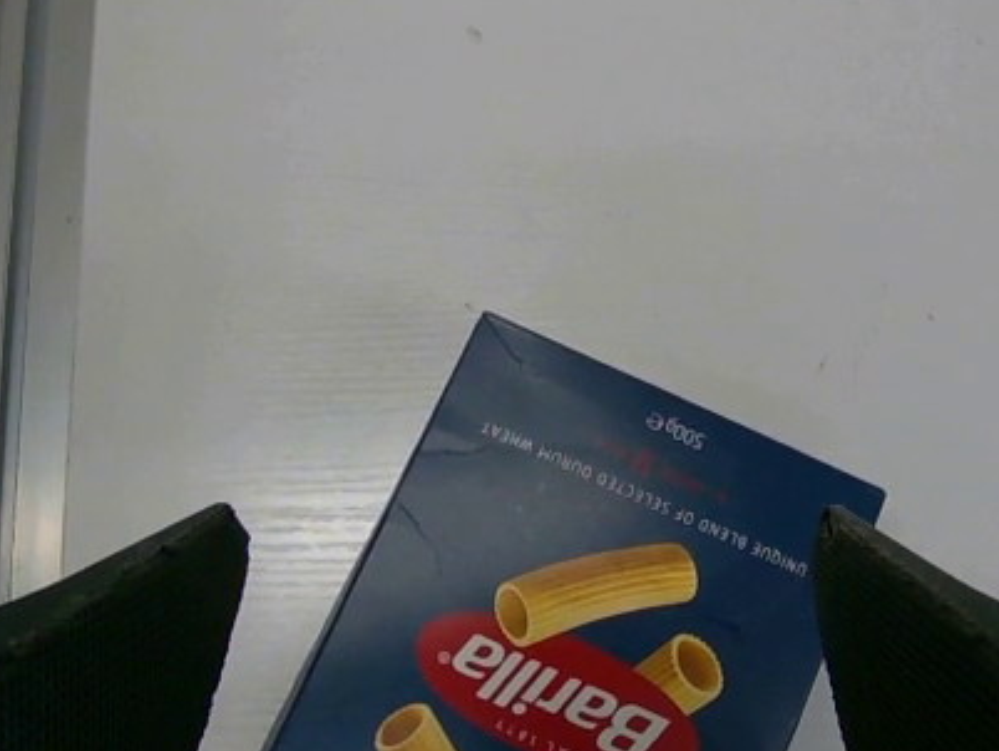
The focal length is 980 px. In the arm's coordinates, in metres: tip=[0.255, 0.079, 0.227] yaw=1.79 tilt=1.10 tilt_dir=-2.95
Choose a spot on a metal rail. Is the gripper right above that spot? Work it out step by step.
Metal rail: at (28, 205)
Spot straight below the gripper: (520, 572)
Gap right in the picture ≈ -0.195 m
Gap up in the picture ≈ 0.145 m
Picture right, in the arm's axes = (cos(yaw), sin(yaw)) = (cos(1.79), sin(1.79)) = (-0.217, 0.976)
Picture up, in the arm's axes = (-sin(yaw), cos(yaw)) = (-0.976, -0.217)
Move = gap right × picture right + gap up × picture up = -0.195 × (-0.217, 0.976) + 0.145 × (-0.976, -0.217) = (-0.099, -0.222) m
Target = tip + move = (0.255, 0.079) + (-0.099, -0.222) = (0.156, -0.143) m
Distance to move = √((-0.099)² + (-0.222)²) = 0.243 m
Lined up (within 0.02 m)? 0.243 ≥ 0.02, so no
